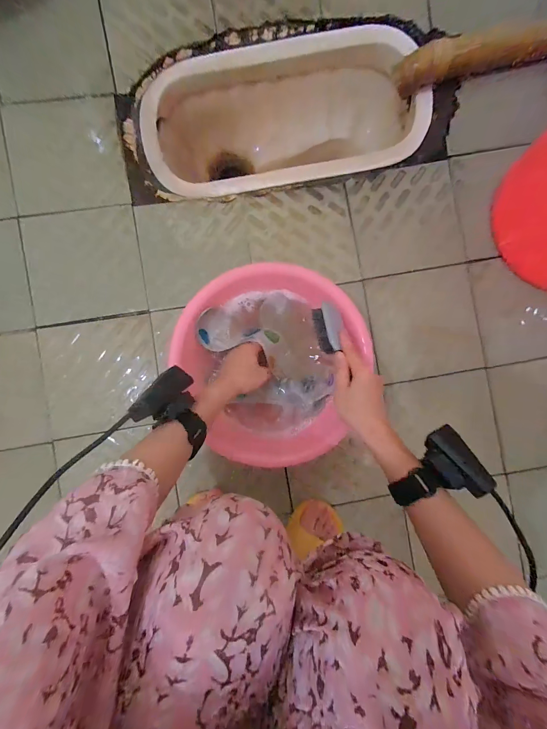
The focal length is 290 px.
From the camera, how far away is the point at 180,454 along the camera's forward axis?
303 mm

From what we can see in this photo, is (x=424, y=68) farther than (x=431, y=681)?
Yes

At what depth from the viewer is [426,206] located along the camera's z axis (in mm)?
546

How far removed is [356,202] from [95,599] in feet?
2.101

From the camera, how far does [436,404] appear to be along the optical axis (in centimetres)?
54.4

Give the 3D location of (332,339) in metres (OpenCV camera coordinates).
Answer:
(0.083, -0.035, 0.409)

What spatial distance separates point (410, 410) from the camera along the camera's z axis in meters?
0.539

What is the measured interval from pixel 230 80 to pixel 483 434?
0.863 m

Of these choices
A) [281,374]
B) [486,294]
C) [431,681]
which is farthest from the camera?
[486,294]

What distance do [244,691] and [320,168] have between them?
27.15 inches

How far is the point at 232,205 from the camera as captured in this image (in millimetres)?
541

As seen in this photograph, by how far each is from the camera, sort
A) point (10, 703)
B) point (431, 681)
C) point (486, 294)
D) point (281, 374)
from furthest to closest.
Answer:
point (486, 294)
point (281, 374)
point (431, 681)
point (10, 703)

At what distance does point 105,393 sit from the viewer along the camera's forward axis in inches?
20.86

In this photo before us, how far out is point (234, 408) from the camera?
0.479 m

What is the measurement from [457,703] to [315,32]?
89.7 cm

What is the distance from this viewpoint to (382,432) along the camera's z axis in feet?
1.091

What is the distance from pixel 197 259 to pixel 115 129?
0.281 meters

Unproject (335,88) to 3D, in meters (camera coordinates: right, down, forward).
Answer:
(0.136, -0.604, 0.637)

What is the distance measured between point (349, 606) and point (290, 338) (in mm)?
372

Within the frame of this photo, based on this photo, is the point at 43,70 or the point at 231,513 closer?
the point at 231,513

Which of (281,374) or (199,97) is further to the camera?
(199,97)

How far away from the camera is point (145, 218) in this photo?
0.530m

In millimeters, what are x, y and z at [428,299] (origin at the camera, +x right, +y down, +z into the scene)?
(290, -122, 544)
